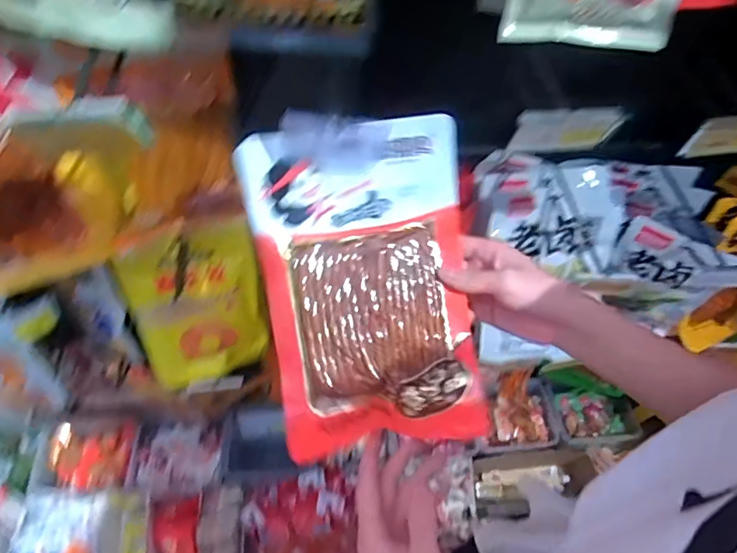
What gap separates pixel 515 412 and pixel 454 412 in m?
0.94

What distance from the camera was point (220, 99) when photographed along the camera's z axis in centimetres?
58.2

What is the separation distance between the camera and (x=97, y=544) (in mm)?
1005

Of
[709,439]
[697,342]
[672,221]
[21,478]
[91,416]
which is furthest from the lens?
[91,416]

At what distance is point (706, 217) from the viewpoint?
0.79 meters

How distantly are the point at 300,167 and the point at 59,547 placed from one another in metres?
1.05

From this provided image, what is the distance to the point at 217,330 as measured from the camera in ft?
2.44

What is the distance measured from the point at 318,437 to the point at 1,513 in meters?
0.97

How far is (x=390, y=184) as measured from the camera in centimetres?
43.4

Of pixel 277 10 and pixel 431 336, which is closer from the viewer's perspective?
pixel 277 10

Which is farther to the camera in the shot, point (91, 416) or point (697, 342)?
point (91, 416)

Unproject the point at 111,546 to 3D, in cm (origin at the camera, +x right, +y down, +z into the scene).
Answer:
(-53.5, 56.2, 104.7)

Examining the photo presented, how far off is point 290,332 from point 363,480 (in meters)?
0.14

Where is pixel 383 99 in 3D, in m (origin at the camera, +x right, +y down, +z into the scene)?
(0.018, -0.219, 0.625)

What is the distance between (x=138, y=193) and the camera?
1.893ft

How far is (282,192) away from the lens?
1.408 ft

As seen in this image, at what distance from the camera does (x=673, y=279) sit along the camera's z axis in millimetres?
763

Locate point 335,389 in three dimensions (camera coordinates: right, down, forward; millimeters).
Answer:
(-30, 100, 444)

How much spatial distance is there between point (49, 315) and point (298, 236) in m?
0.35

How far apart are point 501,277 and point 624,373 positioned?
12.8 cm

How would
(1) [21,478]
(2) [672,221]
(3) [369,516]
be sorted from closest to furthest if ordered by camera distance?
1. (3) [369,516]
2. (2) [672,221]
3. (1) [21,478]

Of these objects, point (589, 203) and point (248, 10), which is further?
point (589, 203)

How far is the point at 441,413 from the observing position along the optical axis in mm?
425
